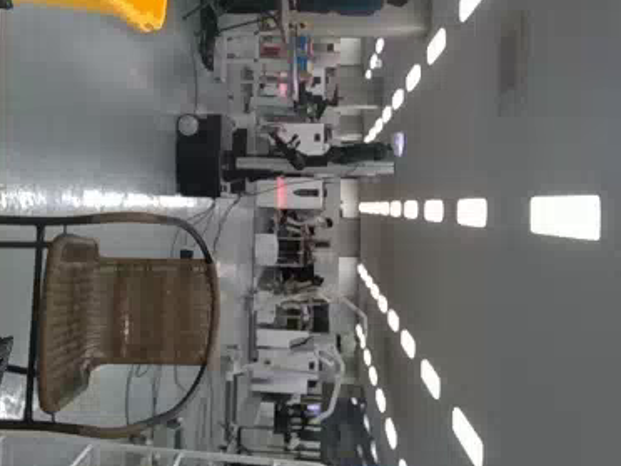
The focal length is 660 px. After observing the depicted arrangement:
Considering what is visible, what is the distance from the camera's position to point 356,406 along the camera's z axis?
374.08 inches

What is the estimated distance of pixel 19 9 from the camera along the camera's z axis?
2.127m

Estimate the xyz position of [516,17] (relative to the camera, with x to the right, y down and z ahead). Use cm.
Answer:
(167.8, -177.0, 541.9)

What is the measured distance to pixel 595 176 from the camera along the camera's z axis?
415.6 centimetres

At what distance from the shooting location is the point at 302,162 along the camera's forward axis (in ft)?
15.358

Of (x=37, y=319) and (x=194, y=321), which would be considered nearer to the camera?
(x=37, y=319)

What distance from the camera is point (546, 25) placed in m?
4.830

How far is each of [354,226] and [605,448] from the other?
17.017 feet

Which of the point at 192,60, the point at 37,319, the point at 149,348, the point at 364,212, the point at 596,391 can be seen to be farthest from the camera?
the point at 364,212

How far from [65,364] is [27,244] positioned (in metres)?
0.548

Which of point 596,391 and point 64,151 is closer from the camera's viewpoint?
point 64,151

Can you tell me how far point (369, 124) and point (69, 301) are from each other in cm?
737.3

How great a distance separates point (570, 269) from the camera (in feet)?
14.861

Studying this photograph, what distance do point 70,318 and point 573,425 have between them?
3.791m

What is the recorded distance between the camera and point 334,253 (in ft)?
28.897

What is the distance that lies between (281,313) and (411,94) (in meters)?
3.348

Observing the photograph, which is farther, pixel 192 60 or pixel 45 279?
pixel 192 60

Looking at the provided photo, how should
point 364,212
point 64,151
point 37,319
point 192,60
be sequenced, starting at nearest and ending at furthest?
point 37,319
point 64,151
point 192,60
point 364,212

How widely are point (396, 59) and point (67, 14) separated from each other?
625.7 cm

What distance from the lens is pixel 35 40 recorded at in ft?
7.396

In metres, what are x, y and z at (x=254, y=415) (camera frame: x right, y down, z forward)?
(-0.726, 2.293, 8.540)

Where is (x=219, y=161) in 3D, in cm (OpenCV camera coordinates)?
(-64.4, -50.9, 458.9)

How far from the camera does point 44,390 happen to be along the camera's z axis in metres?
1.491
